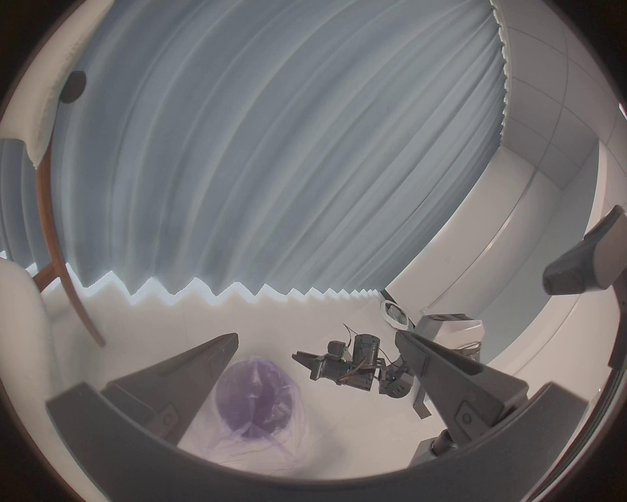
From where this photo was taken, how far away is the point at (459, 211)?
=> 1.616 m
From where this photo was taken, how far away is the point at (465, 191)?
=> 1.407 m
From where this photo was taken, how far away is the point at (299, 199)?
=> 0.659 m
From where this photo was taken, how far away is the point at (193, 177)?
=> 0.374 m
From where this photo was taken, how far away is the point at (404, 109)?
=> 0.501 m
